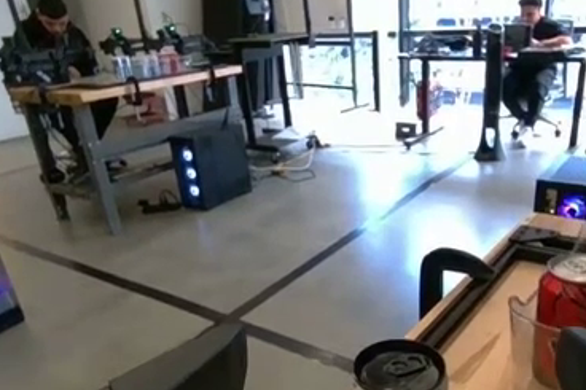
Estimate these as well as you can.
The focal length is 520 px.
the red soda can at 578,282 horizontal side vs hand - Right.
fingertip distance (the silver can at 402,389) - 18.5 cm.
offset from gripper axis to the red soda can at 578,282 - 17.8 cm right / 11.2 cm down.
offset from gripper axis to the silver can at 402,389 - 1.3 cm right / 10.9 cm down.
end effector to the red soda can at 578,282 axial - 31.3 cm.
